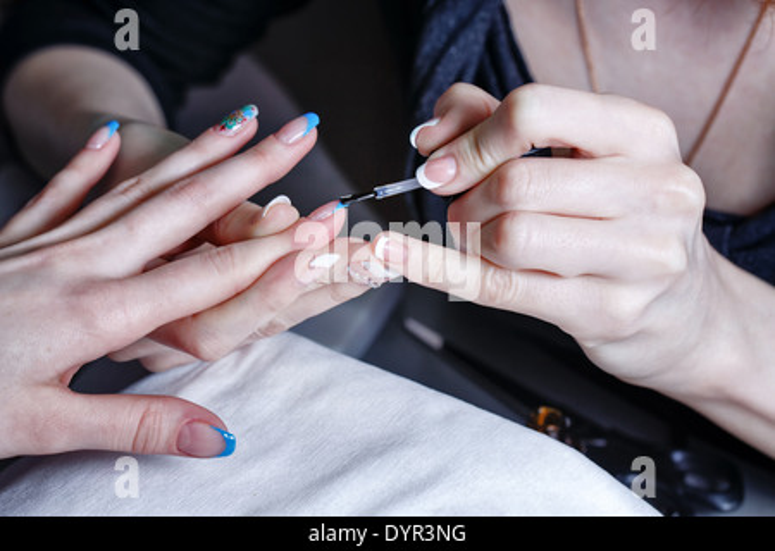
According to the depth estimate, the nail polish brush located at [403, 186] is 0.26 m from the camera.
